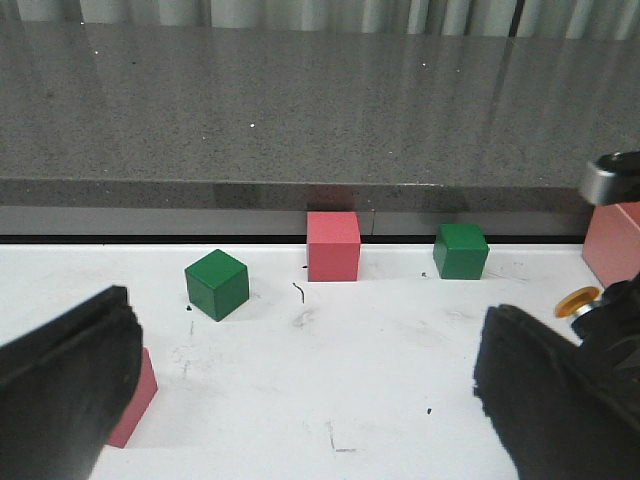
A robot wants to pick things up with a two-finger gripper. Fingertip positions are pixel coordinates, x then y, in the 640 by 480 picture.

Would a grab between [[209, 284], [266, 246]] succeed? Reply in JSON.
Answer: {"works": false, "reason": "finger_hits_object"}

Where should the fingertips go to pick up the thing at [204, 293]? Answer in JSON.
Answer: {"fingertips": [[182, 285], [254, 289]]}

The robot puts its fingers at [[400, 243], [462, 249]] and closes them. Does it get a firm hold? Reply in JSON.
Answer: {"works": false, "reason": "finger_hits_object"}

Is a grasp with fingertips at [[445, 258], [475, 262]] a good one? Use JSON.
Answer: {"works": false, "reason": "too_narrow"}

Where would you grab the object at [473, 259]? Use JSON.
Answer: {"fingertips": [[424, 249], [494, 263]]}

